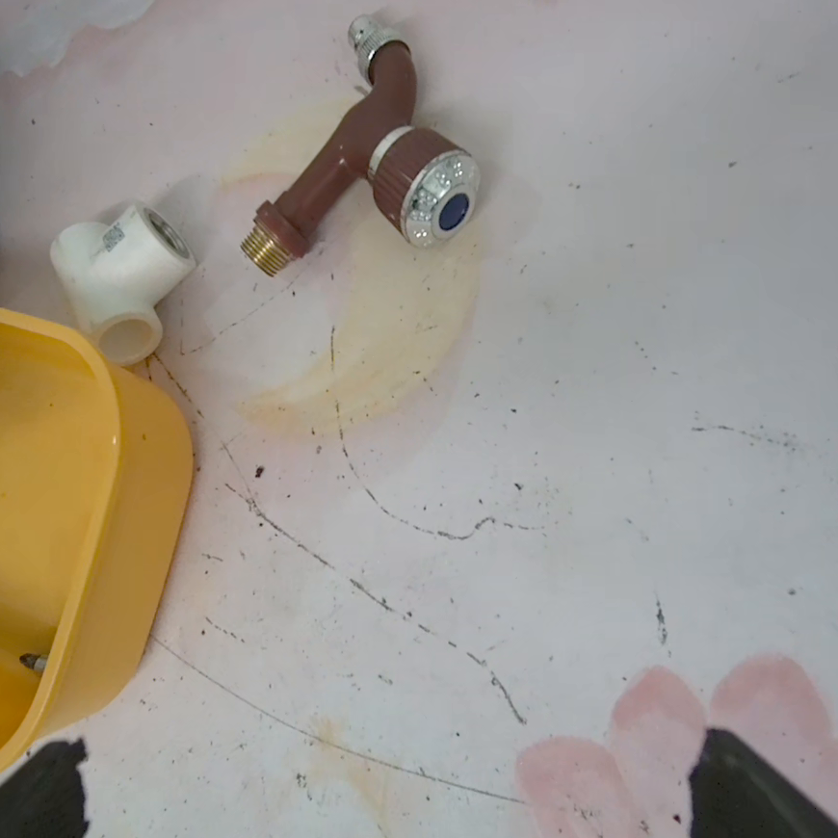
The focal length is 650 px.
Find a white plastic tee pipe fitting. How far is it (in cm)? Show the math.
Pixel: (120, 266)
Edges: (71, 307), (192, 257)
Apparent size = √((192 - 71)² + (307 - 257)²) = 131 px
Physical size ≈ 5.9 cm
Distance = focal length × physical size / apparent size = 650 × 5.9 / 131 = 29.3 cm
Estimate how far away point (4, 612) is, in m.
0.319
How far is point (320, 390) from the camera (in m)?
0.282
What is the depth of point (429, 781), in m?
0.237
